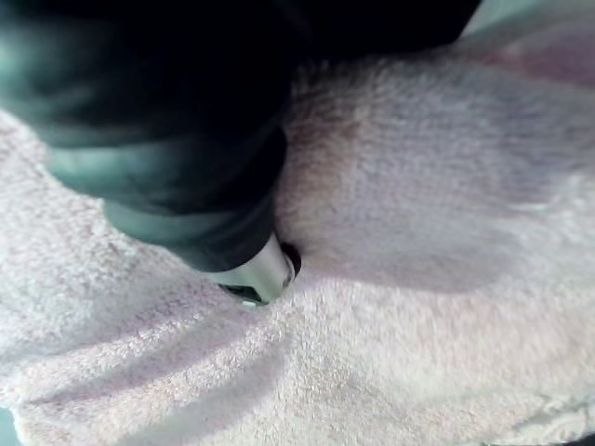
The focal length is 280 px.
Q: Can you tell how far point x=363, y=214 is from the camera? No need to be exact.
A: About 0.12 m.
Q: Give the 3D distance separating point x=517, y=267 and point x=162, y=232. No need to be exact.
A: About 0.15 m.
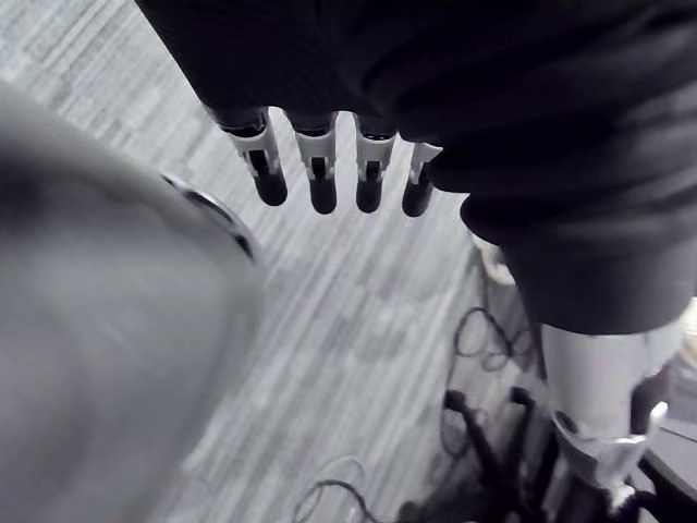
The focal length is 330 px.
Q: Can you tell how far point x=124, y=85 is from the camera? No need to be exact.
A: About 0.54 m.
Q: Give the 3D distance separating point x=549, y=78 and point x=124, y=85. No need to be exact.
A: About 0.70 m.
